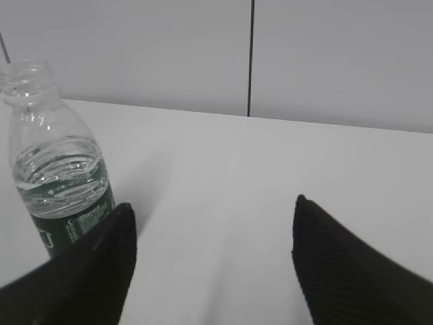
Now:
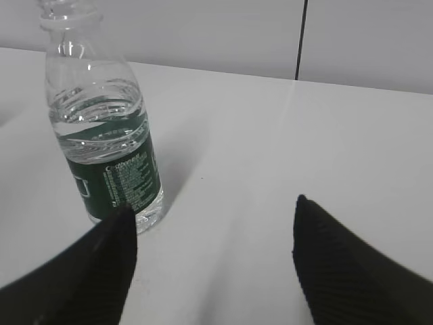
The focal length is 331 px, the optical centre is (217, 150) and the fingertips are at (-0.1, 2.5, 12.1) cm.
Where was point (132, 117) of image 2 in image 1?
[93, 172]
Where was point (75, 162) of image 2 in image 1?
[38, 217]
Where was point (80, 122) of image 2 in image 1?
[42, 181]
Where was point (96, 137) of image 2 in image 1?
[58, 193]
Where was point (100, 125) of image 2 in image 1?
[62, 181]
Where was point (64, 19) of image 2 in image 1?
[26, 96]
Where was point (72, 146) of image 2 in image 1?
[36, 202]
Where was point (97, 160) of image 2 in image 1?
[59, 214]
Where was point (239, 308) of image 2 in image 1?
out of view
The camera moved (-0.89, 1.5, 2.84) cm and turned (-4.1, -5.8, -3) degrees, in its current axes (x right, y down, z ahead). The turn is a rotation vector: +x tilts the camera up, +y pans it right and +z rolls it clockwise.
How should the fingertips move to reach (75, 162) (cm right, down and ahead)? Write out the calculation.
Match in image 1: (38, 217)
Lens distortion: small
Without the rotation = (38, 217) rotated by (4.1, 5.8, 3) degrees = (78, 182)
Disparity in y = 182 - 162 = 20 px
Pixels from centre = 182 - 150 = 32 px
Depth = (focal length * move down - pixels from centre * move ahead) / disparity = (331 * 1.5 - 32 * 2.84) / 20 = (496.5 - 90.88) / 20 = 405.62 / 20 = 20.3 cm
Right of the camera = (x - centre x) * depth / focal length = (75 - 217) * 20.3 / 331 = -8.7 cm
Down from the camera = (y - centre y) * depth / focal length = (162 - 150) * 20.3 / 331 = 0.7 cm
Offset = (right, down, depth) - fingertips = (-8.7, 0.7, 20.3) - (-0.1, 2.5, 12.1) = (-8.6, -1.8, 8.2) cm
If I closed now, would that point be between the fingertips? no
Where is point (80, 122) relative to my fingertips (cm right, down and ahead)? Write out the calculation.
Match in image 1: (42, 181)
Lens distortion: small
Without the rotation = (42, 181) rotated by (4.1, 5.8, 3) degrees = (83, 148)
Disparity in y = 148 - 122 = 26 px
Pixels from centre = 148 - 150 = -2 px
Depth = (focal length * move down - pixels from centre * move ahead) / disparity = (331 * 1.5 - (-2) * 2.84) / 26 = (496.5 - (-5.68)) / 26 = 502.18 / 26 = 19.3 cm
Right of the camera = (x - centre x) * depth / focal length = (80 - 217) * 19.3 / 331 = -8.0 cm
Down from the camera = (y - centre y) * depth / focal length = (122 - 150) * 19.3 / 331 = -1.6 cm
Offset = (right, down, depth) - fingertips = (-8.0, -1.6, 19.3) - (-0.1, 2.5, 12.1) = (-7.9, -4.1, 7.2) cm
If I closed now, would that point be between the fingertips? no
